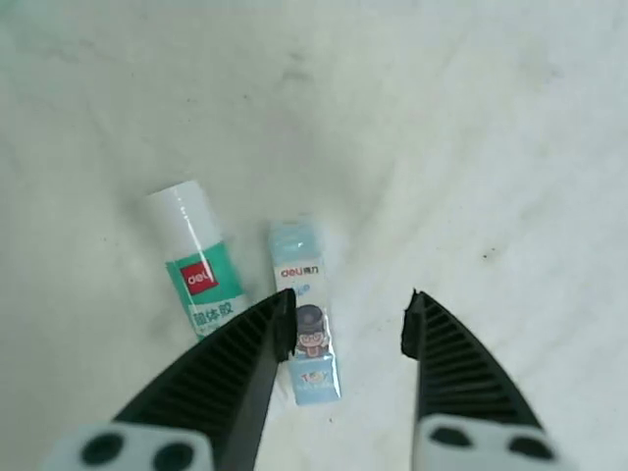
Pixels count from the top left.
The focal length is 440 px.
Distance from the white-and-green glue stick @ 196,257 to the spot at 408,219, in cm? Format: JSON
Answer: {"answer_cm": 7.4}
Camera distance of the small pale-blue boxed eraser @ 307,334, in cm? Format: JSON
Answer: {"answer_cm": 15.1}
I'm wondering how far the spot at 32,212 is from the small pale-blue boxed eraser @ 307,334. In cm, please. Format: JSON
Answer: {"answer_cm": 10.1}
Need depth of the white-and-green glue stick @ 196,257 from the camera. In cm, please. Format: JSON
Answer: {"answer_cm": 14.3}
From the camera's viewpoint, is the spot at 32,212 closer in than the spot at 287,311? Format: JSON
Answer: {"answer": false}
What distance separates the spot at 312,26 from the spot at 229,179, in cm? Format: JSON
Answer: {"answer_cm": 5.7}
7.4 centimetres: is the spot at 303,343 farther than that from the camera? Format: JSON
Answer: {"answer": true}
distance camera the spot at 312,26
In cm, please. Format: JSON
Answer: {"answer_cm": 14.5}
